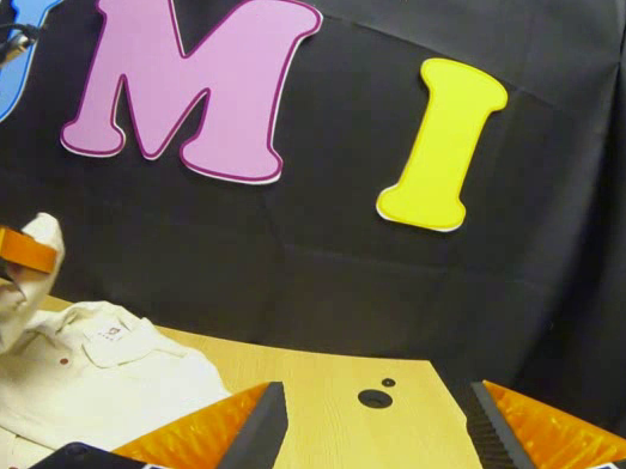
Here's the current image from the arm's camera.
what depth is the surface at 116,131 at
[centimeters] 51.0
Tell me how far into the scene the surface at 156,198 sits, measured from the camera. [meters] 0.558
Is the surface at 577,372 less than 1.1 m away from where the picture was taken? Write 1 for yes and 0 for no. 1
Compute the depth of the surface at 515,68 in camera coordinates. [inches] 21.2
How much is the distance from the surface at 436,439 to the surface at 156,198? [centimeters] 57.3
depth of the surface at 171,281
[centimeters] 61.9
